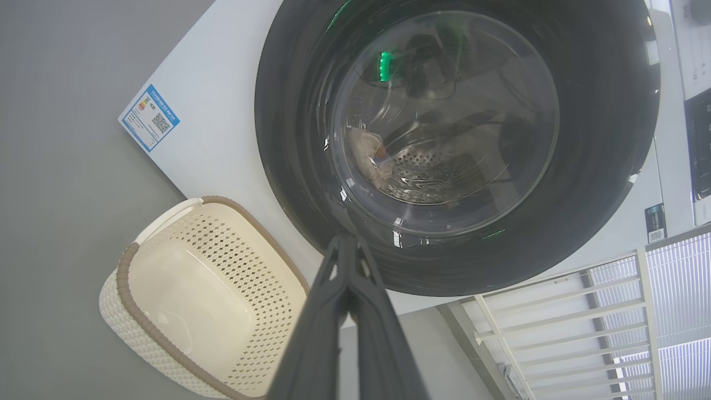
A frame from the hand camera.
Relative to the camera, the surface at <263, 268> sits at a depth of 0.495 m.
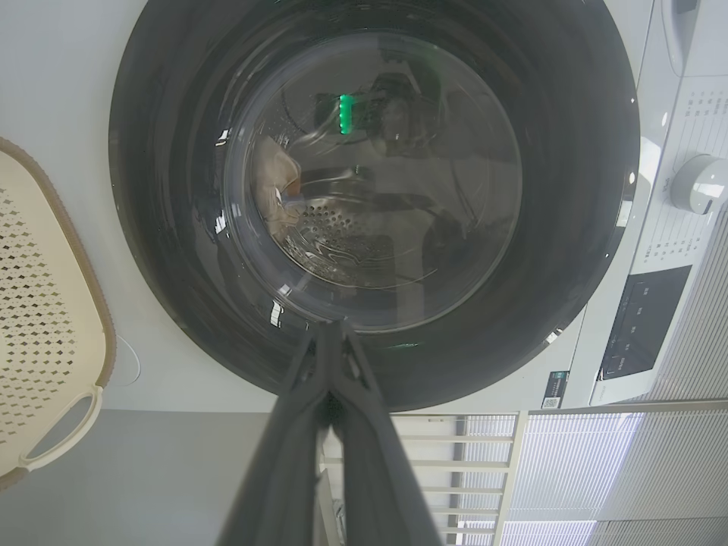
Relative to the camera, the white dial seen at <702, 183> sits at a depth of 0.348 m.
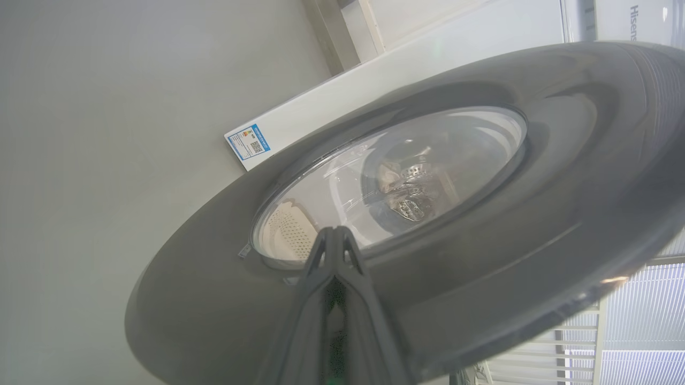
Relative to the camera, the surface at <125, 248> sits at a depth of 0.440 m.
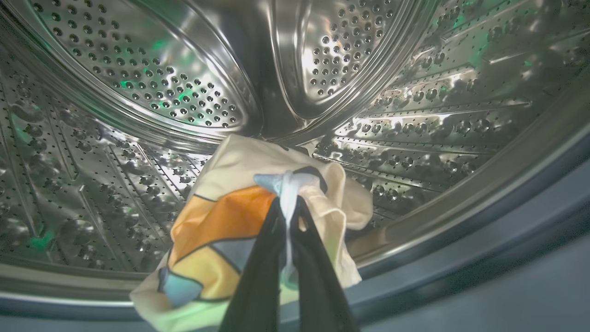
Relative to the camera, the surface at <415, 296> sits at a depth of 0.118 m.
